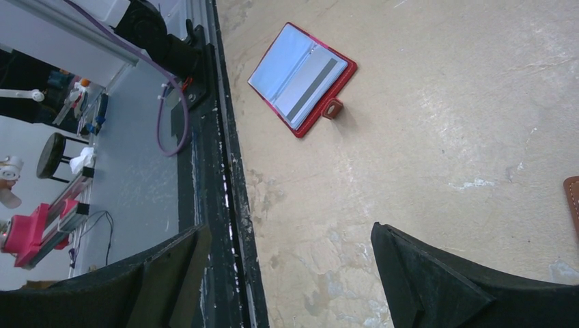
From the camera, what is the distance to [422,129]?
25.8cm

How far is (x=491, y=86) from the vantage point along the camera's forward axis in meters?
0.231

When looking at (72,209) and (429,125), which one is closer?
(429,125)

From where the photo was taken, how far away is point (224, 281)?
0.362 meters

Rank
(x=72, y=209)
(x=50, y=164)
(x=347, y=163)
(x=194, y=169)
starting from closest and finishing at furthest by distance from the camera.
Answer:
1. (x=347, y=163)
2. (x=194, y=169)
3. (x=72, y=209)
4. (x=50, y=164)

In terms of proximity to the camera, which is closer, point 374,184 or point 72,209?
point 374,184

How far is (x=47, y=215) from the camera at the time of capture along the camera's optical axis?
2.947 ft

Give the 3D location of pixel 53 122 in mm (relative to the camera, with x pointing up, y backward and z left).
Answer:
(241, -1572, 1295)

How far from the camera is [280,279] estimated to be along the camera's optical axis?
313 mm

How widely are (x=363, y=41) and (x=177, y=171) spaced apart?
357 millimetres

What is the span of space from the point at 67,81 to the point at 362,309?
1847 mm

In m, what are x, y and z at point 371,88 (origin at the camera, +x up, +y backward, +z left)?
(0.081, -0.303, -0.079)

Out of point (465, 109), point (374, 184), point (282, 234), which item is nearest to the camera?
point (465, 109)

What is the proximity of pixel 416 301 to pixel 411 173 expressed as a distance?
0.583ft

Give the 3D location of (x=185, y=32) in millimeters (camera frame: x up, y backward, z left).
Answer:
(297, -647, 240)

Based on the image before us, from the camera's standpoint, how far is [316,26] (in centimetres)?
38.5

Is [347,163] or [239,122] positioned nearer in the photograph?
[347,163]

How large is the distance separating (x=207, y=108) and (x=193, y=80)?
3.42 inches

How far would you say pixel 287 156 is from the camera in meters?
0.356

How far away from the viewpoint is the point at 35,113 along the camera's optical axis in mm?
1623

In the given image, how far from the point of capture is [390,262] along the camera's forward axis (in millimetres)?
115

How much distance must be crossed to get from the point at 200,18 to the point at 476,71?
1.867 feet

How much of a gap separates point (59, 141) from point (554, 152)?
2.571 metres
